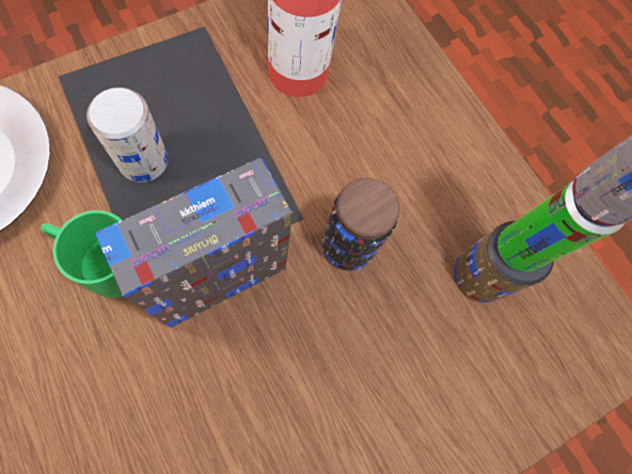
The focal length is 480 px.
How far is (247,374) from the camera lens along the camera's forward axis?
56.9 centimetres

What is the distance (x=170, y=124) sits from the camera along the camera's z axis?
2.165 ft

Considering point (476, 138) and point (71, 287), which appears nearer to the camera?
point (71, 287)

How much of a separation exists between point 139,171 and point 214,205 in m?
0.230

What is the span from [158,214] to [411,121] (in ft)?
1.393

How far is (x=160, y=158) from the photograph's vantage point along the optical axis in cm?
60.5

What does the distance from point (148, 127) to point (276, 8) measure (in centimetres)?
20.2

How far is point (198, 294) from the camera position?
50.4 cm

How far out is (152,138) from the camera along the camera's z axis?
1.845 ft

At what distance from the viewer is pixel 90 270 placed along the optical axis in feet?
1.913

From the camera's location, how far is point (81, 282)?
50.3 cm

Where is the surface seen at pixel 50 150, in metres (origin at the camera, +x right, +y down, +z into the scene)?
(-0.359, -0.117, 0.635)

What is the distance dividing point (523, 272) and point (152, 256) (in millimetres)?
381

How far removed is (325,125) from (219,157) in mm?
157

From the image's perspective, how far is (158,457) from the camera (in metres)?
0.532

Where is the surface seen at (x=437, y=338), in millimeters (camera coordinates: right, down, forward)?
(151, 126, 604)

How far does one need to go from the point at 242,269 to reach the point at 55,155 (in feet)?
1.100

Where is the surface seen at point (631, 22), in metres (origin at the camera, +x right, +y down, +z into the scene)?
(1.158, -0.790, 1.811)

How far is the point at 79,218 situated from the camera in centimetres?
52.8
